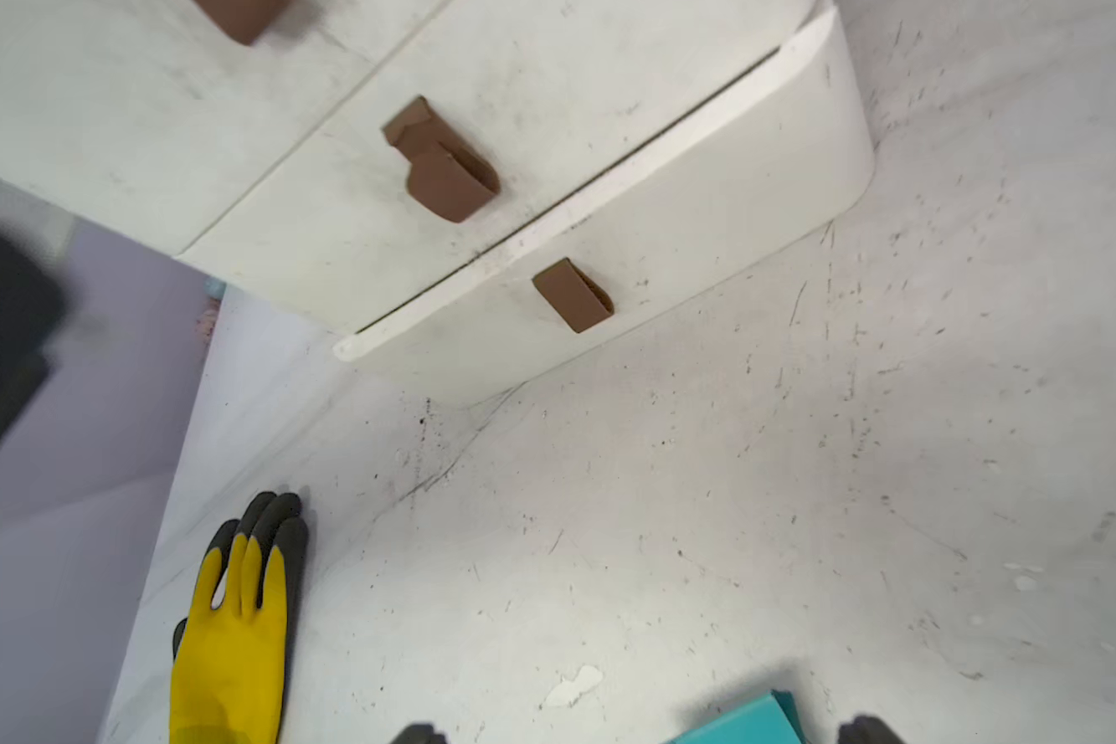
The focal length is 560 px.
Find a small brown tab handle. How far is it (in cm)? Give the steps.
Position in the image: (453, 181)
Edge pixels: (409, 191), (462, 138)
Size in pixels = √((462 - 409)² + (191 - 138)²) = 75 px
True size ≈ 2.7 cm
Distance = focal length · true size / size in pixels = 560 · 2.7 / 75 = 20.2 cm
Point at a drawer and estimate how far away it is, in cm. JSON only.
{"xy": [587, 41], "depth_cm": 18.4}
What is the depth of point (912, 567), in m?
0.198
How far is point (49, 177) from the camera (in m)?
0.190
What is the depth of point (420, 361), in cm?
30.1
